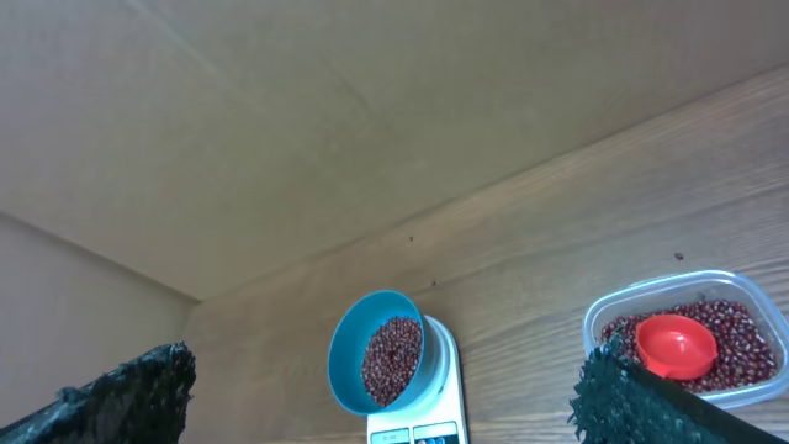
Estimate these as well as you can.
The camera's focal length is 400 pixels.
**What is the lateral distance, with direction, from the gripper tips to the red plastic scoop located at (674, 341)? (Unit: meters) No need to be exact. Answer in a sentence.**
Lining my fingers up with the red plastic scoop located at (674, 341) takes a sideways move of 0.29 m right.

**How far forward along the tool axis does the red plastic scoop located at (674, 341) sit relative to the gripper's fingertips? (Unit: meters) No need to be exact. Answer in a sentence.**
The forward offset of the red plastic scoop located at (674, 341) from the gripper's fingertips along the approach axis is 0.25 m.

